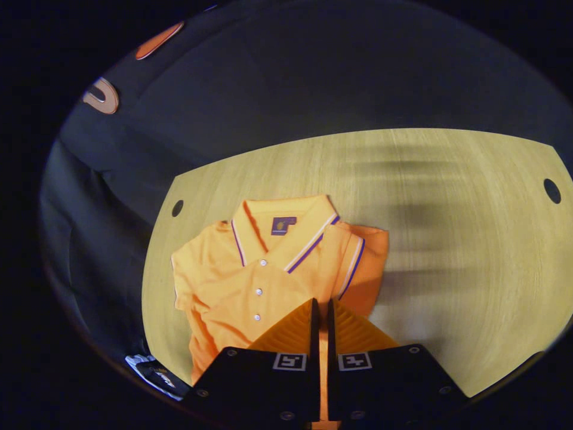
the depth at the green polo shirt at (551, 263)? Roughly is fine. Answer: Not in the image
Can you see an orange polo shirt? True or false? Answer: True
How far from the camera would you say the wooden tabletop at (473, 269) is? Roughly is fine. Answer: Approximately 5 in
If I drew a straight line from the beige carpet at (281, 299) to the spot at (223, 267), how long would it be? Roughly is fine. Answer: Not in this picture
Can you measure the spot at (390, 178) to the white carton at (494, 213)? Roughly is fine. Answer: No white carton in this image
